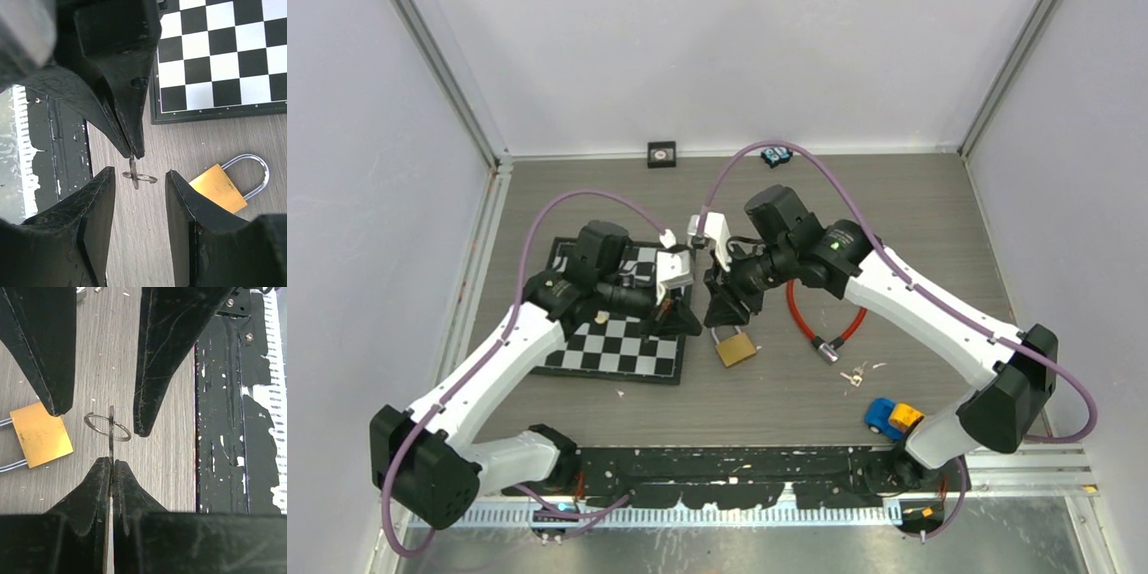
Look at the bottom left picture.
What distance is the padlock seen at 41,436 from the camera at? around 323 mm
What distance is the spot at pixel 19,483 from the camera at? around 321 mm
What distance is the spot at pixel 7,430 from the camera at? around 331 mm
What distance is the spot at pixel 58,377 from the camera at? around 106 mm
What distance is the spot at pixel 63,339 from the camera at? around 104 mm
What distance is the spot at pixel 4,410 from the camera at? around 336 mm
